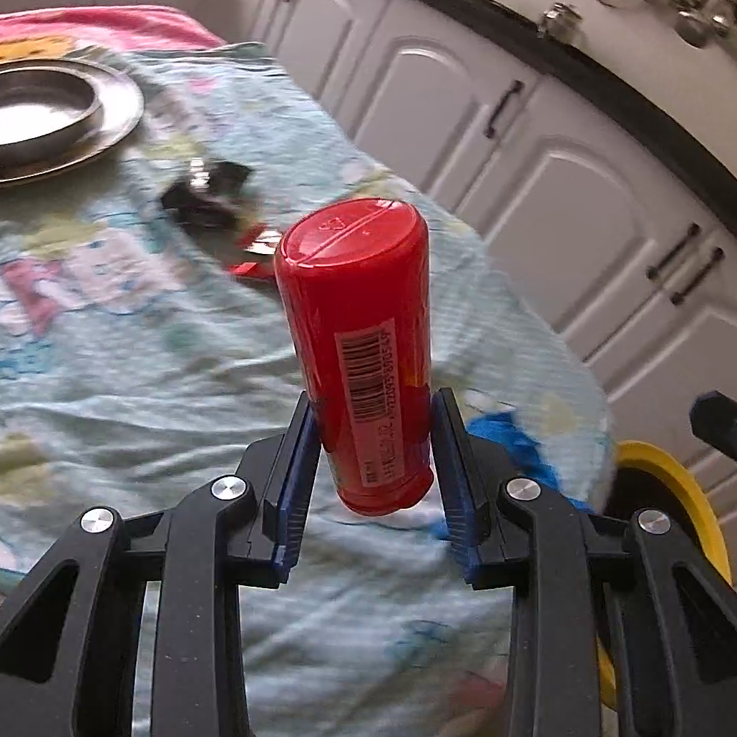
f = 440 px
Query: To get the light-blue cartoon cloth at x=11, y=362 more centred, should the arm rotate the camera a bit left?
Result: yes
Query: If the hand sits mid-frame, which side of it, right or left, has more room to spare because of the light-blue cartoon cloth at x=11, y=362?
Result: right
